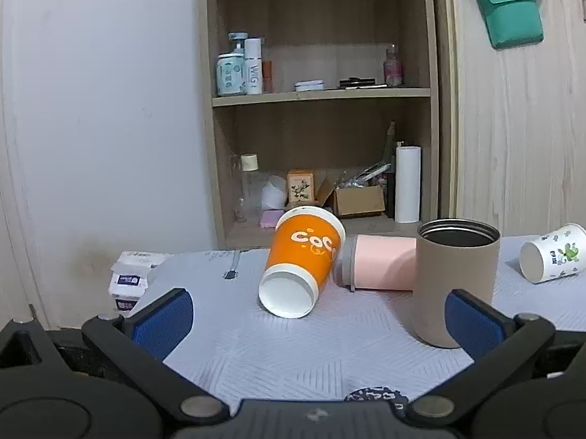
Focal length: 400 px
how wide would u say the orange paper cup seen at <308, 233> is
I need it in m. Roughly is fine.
About 0.07 meters.
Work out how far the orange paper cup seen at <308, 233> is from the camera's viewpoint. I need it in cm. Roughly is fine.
About 46 centimeters.
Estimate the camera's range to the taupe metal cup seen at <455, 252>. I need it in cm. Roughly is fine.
About 31 centimeters.
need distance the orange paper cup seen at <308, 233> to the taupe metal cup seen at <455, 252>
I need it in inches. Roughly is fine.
About 8 inches.
